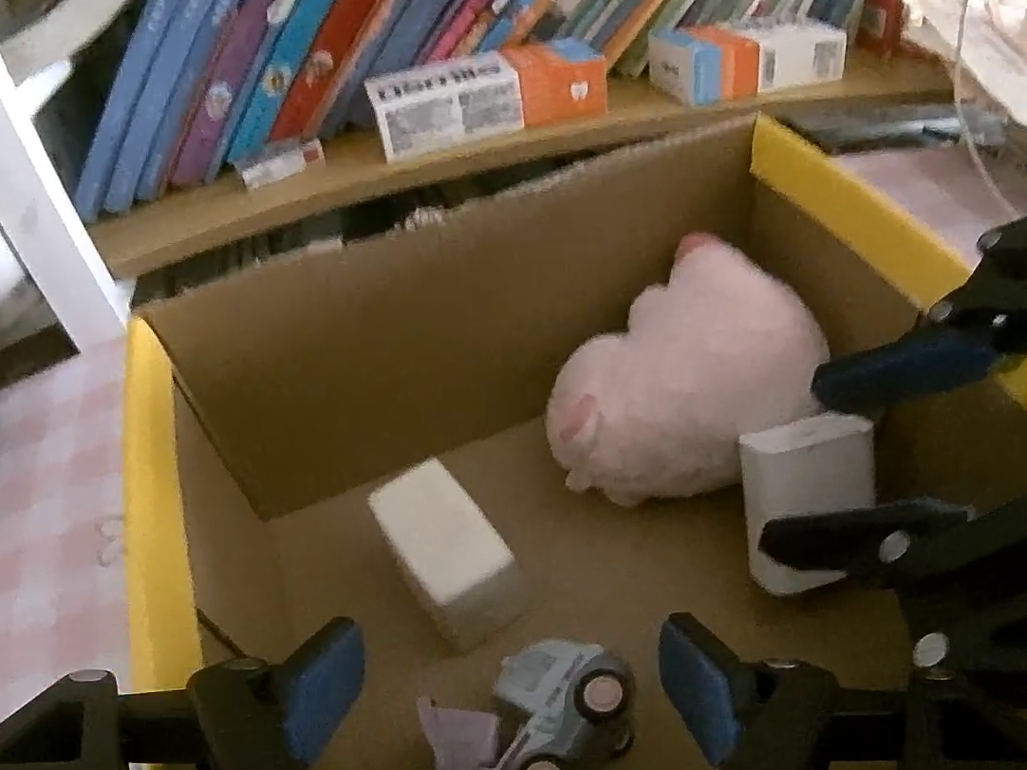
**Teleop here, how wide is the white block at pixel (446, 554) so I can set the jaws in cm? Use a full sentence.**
In reality, the white block at pixel (446, 554) is 3.3 centimeters wide.

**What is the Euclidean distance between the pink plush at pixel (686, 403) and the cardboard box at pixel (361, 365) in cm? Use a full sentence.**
The estimated distance from the cardboard box at pixel (361, 365) to the pink plush at pixel (686, 403) is 11.5 centimeters.

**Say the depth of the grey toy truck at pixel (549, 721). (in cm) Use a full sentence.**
The photo places the grey toy truck at pixel (549, 721) at a depth of 18.1 centimeters.

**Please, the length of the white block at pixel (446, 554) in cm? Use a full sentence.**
At its longest, the white block at pixel (446, 554) measures roughly 6.4 centimeters.

